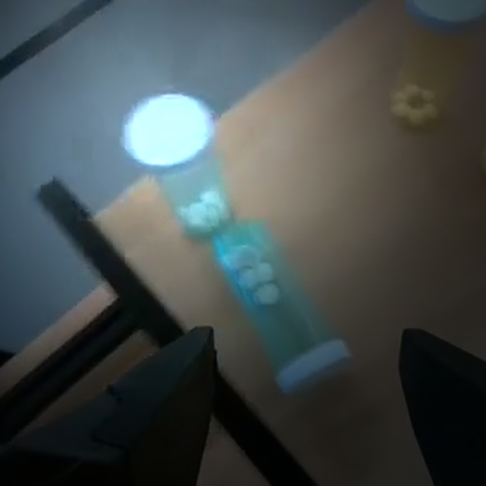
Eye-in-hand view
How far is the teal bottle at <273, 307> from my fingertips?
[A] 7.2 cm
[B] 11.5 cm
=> A
